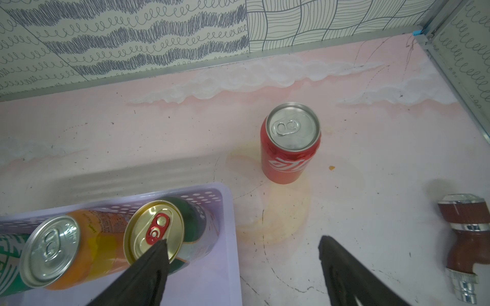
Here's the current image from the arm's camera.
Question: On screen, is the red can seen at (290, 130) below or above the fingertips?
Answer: Above.

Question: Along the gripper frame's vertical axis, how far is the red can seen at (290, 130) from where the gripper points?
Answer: 2.6 cm up.

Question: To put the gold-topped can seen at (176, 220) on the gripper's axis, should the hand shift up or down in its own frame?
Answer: Down.

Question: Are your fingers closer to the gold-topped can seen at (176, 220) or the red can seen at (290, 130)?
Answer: The gold-topped can.

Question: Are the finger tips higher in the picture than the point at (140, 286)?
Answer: Yes.

